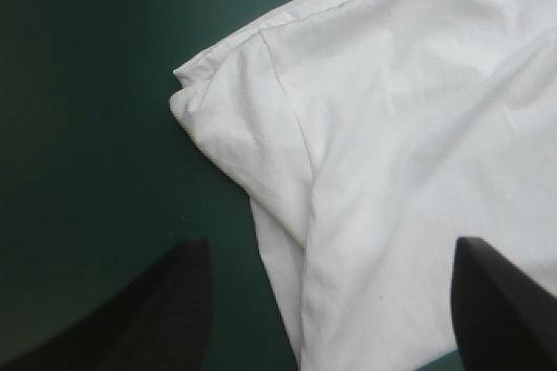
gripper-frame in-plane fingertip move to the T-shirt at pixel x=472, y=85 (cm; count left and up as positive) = [-11, -3]
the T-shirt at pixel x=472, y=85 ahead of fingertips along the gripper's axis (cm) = 29
